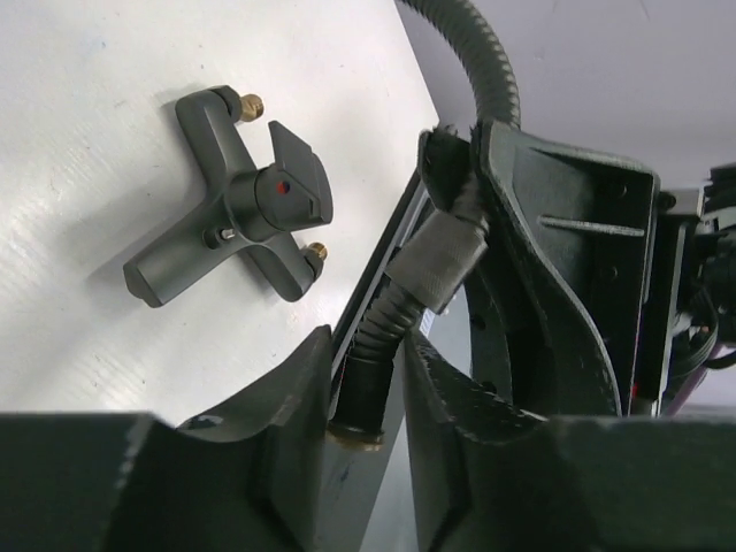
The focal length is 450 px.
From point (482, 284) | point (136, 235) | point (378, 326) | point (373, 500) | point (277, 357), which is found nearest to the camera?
point (378, 326)

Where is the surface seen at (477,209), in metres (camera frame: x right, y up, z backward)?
(0.031, 0.021, -0.131)

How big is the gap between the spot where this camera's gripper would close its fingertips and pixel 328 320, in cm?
31.3

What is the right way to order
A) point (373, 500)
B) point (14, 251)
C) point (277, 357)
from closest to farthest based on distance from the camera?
point (14, 251)
point (277, 357)
point (373, 500)

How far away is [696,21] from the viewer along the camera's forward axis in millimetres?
612

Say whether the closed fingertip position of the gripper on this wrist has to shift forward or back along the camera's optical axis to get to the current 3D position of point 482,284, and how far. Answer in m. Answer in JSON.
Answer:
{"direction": "forward", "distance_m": 0.022}

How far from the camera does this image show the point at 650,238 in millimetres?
161

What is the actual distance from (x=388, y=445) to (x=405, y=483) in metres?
0.066

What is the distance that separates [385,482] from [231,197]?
1.205 ft

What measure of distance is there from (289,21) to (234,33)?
0.294ft

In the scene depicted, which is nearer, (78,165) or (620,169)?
(620,169)

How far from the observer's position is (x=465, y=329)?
2.527 ft

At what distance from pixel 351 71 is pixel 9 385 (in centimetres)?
46.7

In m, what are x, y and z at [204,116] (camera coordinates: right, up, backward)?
(-0.117, 0.117, -0.314)

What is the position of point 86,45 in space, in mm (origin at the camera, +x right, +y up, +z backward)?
(-176, 147, -277)

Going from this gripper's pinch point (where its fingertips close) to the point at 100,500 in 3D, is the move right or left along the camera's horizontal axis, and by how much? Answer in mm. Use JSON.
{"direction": "left", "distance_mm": 17}

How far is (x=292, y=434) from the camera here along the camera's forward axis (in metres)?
0.076

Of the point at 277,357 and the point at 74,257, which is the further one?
the point at 277,357

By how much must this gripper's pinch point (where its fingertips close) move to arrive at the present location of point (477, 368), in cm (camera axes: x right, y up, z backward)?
(4.9, -2.0, -4.9)

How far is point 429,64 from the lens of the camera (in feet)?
2.452

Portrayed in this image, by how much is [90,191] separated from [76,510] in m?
0.292

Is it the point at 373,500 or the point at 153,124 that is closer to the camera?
the point at 153,124

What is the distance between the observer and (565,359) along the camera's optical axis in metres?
0.165

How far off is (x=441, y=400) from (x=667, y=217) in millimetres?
135

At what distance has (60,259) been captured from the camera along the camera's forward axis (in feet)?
0.831

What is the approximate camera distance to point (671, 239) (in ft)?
0.560

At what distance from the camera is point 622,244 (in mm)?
162
